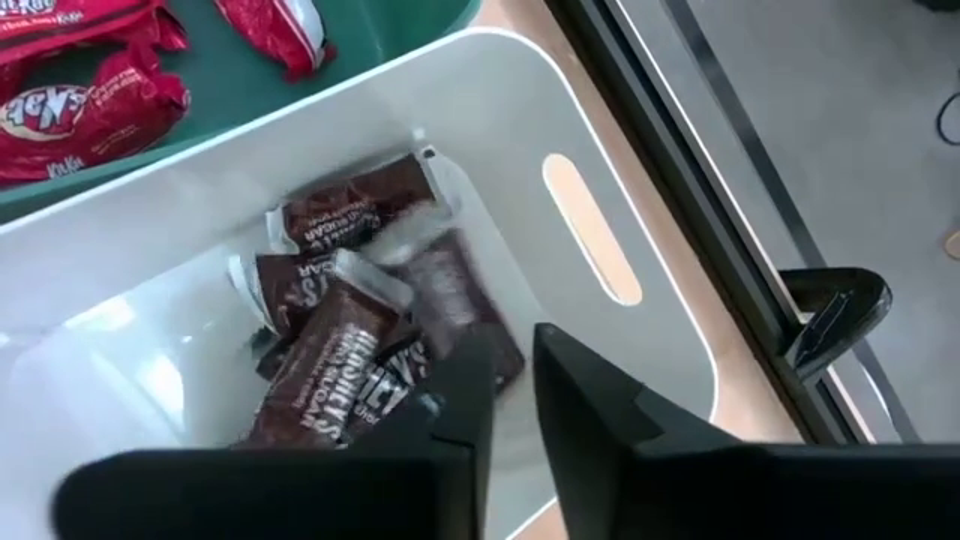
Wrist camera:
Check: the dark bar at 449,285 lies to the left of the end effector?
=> Yes.
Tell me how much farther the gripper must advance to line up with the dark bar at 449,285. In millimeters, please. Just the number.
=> 84
